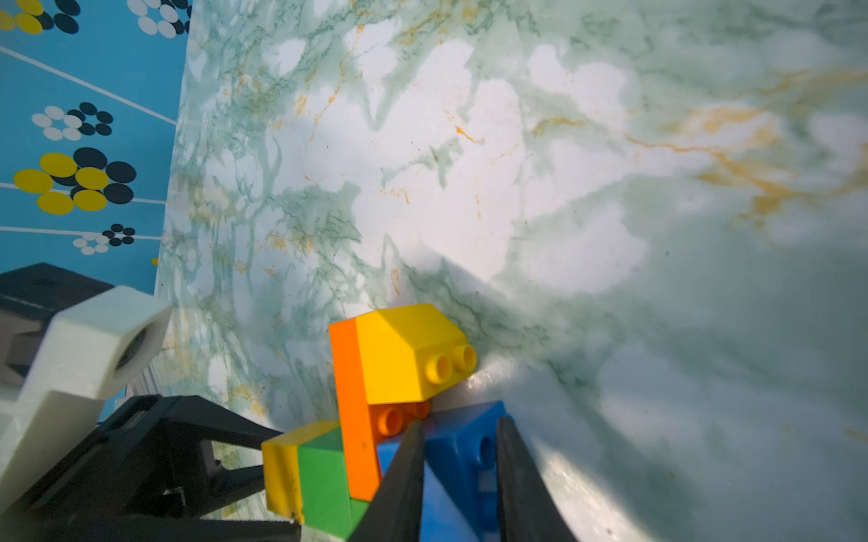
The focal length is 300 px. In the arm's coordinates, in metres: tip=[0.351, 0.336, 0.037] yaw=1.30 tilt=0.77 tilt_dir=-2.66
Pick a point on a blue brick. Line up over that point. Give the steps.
Blue brick: pixel (462, 450)
Going straight down, the gripper lands at: (452, 437)
Error right in the picture ≈ 0.006 m
Error up in the picture ≈ 0.000 m
Picture right, in the arm's axes = (cos(yaw), sin(yaw)) = (cos(1.30), sin(1.30)) = (0.267, 0.964)
Picture up, in the arm's axes = (-sin(yaw), cos(yaw)) = (-0.964, 0.267)
Move = error right × picture right + error up × picture up = 0.006 × (0.267, 0.964) + 0.000 × (-0.964, 0.267) = (0.002, 0.006) m
New position = tip + move = (0.351, 0.336) + (0.002, 0.006) = (0.353, 0.342) m
Length of the move = √(0.002² + 0.006²) = 0.006 m
Lined up already (within 0.02 m)? 0.006 < 0.02, so yes
